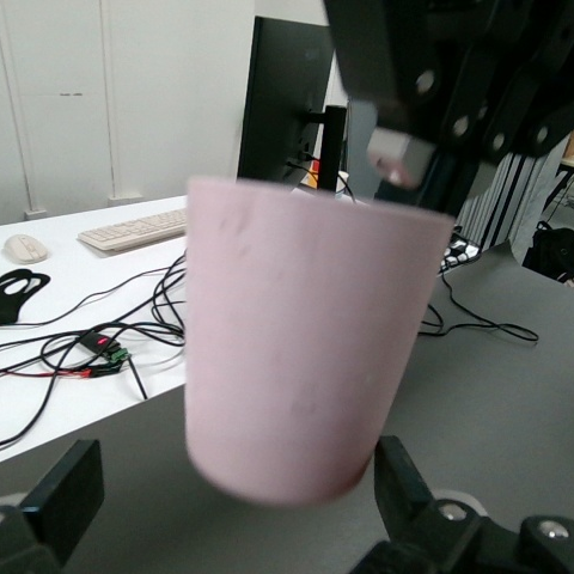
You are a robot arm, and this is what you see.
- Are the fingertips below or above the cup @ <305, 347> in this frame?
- Below
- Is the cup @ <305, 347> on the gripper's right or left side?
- Right!
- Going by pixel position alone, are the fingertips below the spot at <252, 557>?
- No
